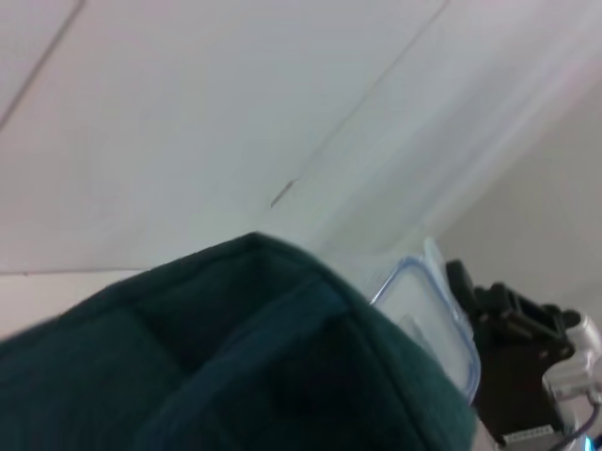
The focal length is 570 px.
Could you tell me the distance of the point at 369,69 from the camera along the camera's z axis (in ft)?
1.850

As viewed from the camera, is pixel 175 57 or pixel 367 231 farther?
pixel 367 231

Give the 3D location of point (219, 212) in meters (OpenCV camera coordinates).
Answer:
(-0.078, -0.016, 0.592)

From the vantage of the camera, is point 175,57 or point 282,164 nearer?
point 175,57

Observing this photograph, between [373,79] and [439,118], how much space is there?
0.867 ft

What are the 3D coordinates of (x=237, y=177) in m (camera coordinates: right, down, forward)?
(-0.056, -0.050, 0.556)

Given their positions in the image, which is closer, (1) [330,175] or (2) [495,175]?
(1) [330,175]

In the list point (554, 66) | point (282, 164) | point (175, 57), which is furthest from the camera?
point (554, 66)

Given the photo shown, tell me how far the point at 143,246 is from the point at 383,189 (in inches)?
17.97

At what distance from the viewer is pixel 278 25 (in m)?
0.421

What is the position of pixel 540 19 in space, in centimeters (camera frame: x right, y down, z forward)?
(33.1, -28.3, 78.2)

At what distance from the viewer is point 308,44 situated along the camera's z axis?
0.462m

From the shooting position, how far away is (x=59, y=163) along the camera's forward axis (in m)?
0.388

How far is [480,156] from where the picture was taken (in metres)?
1.170

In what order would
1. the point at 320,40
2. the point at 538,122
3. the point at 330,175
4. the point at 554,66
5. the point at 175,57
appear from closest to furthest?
the point at 175,57, the point at 320,40, the point at 330,175, the point at 554,66, the point at 538,122

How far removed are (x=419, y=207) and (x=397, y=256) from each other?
27.0 centimetres

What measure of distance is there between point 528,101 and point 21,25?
1001mm

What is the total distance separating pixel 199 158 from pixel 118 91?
12.7cm

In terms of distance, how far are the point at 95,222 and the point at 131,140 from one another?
9.1 cm

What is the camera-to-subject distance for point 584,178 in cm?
149.4

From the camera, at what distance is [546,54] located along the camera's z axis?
3.055 ft

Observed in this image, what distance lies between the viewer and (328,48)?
0.487 m

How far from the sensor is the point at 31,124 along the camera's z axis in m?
0.347
